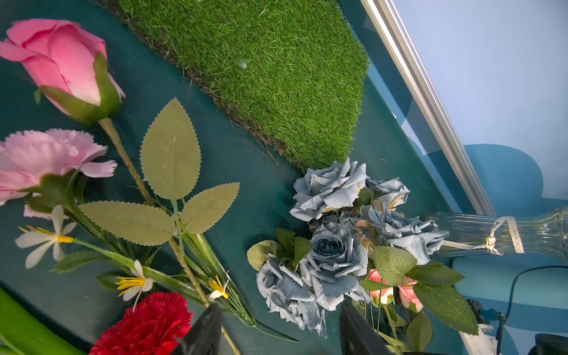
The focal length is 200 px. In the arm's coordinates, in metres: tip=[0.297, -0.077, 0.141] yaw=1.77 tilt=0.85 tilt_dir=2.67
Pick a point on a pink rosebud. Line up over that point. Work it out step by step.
Pink rosebud: at (56, 49)
Spot straight below the gripper: (212, 266)
Gap right in the picture ≈ -0.106 m
Gap up in the picture ≈ 0.131 m
Picture right, in the arm's axes = (cos(yaw), sin(yaw)) = (cos(1.77), sin(1.77)) = (-0.198, 0.980)
Picture up, in the arm's axes = (-sin(yaw), cos(yaw)) = (-0.980, -0.198)
Move = gap right · picture right + gap up · picture up = -0.106 · (-0.198, 0.980) + 0.131 · (-0.980, -0.198) = (-0.107, -0.130) m
New position = tip + move = (0.297, -0.077) + (-0.107, -0.130) = (0.190, -0.207) m
Length of the move = √((-0.107)² + (-0.130)²) = 0.168 m
Lined up before the move (within 0.02 m)? 0.168 ≥ 0.02, so no
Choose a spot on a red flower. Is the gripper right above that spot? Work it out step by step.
Red flower: at (148, 330)
Spot straight below the gripper: (212, 266)
Gap right in the picture ≈ -0.048 m
Gap up in the picture ≈ -0.030 m
Picture right, in the arm's axes = (cos(yaw), sin(yaw)) = (cos(1.77), sin(1.77)) = (-0.198, 0.980)
Picture up, in the arm's axes = (-sin(yaw), cos(yaw)) = (-0.980, -0.198)
Move = gap right · picture right + gap up · picture up = -0.048 · (-0.198, 0.980) + (-0.030) · (-0.980, -0.198) = (0.039, -0.041) m
New position = tip + move = (0.297, -0.077) + (0.039, -0.041) = (0.336, -0.118) m
Length of the move = √(0.039² + (-0.041)²) = 0.057 m
Lined up (within 0.02 m)? 0.057 ≥ 0.02, so no
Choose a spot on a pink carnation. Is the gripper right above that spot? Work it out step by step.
Pink carnation: at (68, 156)
Spot straight below the gripper: (212, 266)
Gap right in the picture ≈ -0.097 m
Gap up in the picture ≈ 0.075 m
Picture right, in the arm's axes = (cos(yaw), sin(yaw)) = (cos(1.77), sin(1.77)) = (-0.198, 0.980)
Picture up, in the arm's axes = (-sin(yaw), cos(yaw)) = (-0.980, -0.198)
Move = gap right · picture right + gap up · picture up = -0.097 · (-0.198, 0.980) + 0.075 · (-0.980, -0.198) = (-0.054, -0.110) m
New position = tip + move = (0.297, -0.077) + (-0.054, -0.110) = (0.243, -0.187) m
Length of the move = √((-0.054)² + (-0.110)²) = 0.123 m
Lined up (within 0.02 m)? 0.123 ≥ 0.02, so no
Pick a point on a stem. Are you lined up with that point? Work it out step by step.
Stem: at (105, 122)
Spot straight below the gripper: (212, 266)
Gap right in the picture ≈ -0.085 m
Gap up in the picture ≈ 0.105 m
Picture right, in the arm's axes = (cos(yaw), sin(yaw)) = (cos(1.77), sin(1.77)) = (-0.198, 0.980)
Picture up, in the arm's axes = (-sin(yaw), cos(yaw)) = (-0.980, -0.198)
Move = gap right · picture right + gap up · picture up = -0.085 · (-0.198, 0.980) + 0.105 · (-0.980, -0.198) = (-0.086, -0.104) m
New position = tip + move = (0.297, -0.077) + (-0.086, -0.104) = (0.211, -0.181) m
Length of the move = √((-0.086)² + (-0.104)²) = 0.135 m
Lined up (within 0.02 m)? 0.135 ≥ 0.02, so no
